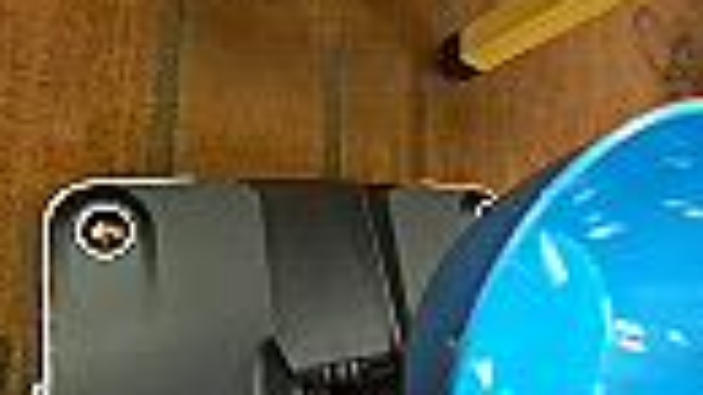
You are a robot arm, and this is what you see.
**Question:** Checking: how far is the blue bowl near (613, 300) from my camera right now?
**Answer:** 19.6 centimeters

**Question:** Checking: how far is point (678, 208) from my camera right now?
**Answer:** 17.4 centimeters

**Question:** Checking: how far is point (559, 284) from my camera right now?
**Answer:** 18.9 centimeters

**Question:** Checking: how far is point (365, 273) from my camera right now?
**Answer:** 67.4 centimeters

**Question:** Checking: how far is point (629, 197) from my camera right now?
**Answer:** 17.4 centimeters

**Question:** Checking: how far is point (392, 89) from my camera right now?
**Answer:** 109.2 centimeters

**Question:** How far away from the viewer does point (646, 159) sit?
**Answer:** 16.0 centimeters

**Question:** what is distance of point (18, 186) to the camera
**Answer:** 69.8 centimeters

